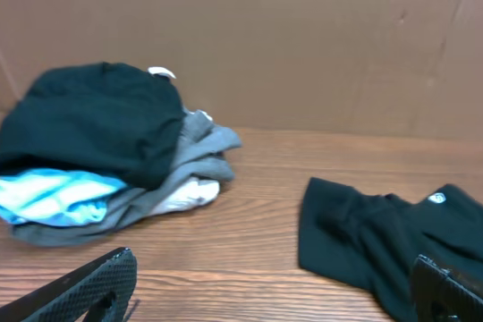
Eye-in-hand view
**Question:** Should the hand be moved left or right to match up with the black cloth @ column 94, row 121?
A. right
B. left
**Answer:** B

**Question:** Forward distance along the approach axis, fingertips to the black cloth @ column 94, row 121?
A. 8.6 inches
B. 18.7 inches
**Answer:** A

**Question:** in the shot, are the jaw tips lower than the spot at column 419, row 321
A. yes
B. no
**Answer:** B

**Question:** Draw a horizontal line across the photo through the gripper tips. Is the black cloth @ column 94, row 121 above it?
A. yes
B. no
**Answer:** A

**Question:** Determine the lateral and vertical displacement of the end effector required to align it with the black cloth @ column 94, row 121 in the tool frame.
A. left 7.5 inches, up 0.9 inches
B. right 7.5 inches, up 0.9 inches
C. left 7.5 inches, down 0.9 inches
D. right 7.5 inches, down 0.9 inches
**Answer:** C

